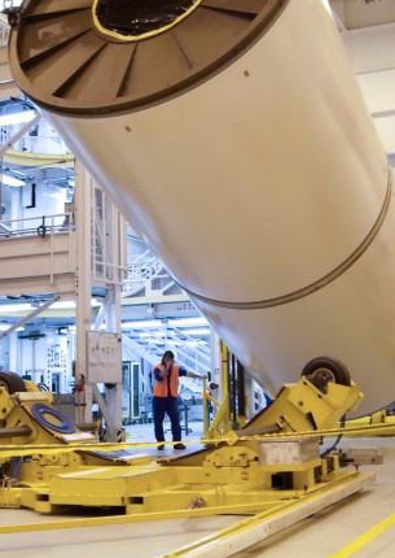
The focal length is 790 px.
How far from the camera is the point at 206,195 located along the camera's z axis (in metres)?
4.55

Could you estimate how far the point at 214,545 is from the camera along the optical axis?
140 inches

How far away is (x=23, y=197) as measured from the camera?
74.6 feet

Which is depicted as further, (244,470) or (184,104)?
(244,470)

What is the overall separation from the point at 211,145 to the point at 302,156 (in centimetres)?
55

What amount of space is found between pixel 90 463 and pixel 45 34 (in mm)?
3129

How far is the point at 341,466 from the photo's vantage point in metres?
6.91

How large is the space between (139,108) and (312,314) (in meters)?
2.05

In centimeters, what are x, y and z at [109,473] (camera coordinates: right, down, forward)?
(-59, 131, 545)

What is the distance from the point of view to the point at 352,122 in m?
4.82

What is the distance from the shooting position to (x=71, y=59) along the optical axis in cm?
466

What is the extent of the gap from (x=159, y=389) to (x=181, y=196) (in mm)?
6358

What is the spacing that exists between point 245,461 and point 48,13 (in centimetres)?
320

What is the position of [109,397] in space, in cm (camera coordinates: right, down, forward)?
(-134, 181, 1225)

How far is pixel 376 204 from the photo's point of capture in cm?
532

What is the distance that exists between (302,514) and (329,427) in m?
1.00

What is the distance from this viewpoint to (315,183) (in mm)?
4620

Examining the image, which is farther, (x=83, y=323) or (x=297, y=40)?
(x=83, y=323)

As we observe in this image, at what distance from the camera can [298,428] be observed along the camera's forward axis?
540 centimetres

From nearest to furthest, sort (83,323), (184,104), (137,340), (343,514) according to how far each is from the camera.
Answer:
(184,104) < (343,514) < (83,323) < (137,340)

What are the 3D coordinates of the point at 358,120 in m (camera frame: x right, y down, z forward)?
(1.02, -1.01, 4.92)

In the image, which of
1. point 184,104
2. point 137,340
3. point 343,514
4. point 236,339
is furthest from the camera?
point 137,340

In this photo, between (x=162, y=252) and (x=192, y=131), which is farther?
(x=162, y=252)
